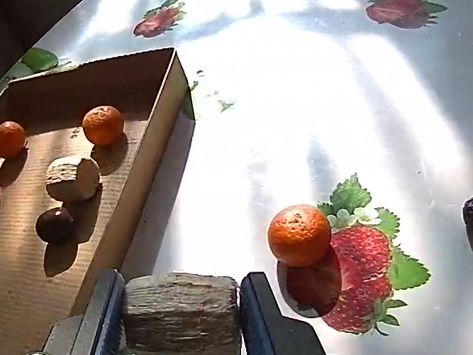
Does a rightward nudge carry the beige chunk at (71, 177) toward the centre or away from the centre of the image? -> toward the centre
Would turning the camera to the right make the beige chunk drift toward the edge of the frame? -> yes
